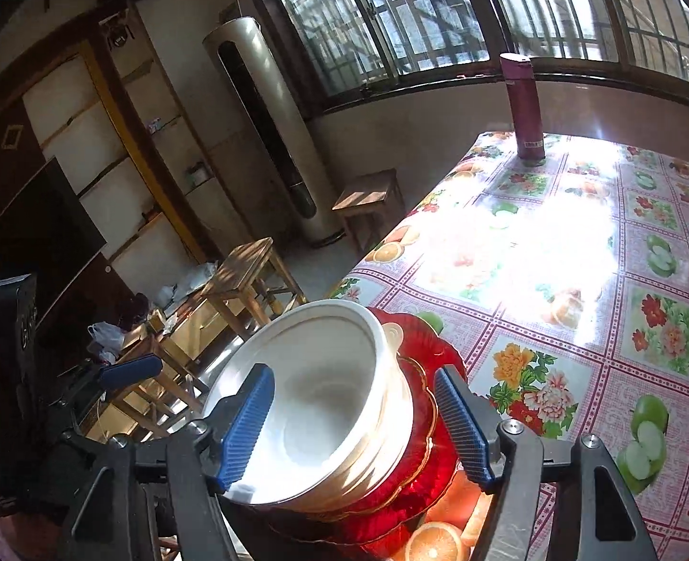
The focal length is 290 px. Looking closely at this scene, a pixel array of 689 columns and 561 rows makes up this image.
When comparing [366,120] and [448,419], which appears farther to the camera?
[366,120]

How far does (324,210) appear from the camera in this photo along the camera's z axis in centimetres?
198.4

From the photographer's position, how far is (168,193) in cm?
156.4

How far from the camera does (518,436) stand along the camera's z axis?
0.07 m

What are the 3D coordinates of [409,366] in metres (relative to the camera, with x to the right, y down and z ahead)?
(0.052, 0.069, 0.226)

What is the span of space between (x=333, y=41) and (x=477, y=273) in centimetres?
188.3

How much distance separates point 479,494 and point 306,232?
6.624 ft

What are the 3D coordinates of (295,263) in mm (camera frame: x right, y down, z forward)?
(-348, -124, 2058)

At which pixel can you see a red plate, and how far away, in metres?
(418,444), 0.169 metres

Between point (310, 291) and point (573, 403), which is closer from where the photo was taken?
point (573, 403)

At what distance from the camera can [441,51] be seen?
1.11m

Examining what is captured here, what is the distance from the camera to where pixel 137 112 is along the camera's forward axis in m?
1.25

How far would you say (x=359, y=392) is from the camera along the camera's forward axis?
199 millimetres

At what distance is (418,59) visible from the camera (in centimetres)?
123.0

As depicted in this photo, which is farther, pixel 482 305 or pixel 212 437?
pixel 482 305

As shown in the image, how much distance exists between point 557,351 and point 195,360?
5.686ft

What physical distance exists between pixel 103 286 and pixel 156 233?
1.630ft

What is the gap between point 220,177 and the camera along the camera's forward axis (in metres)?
1.73
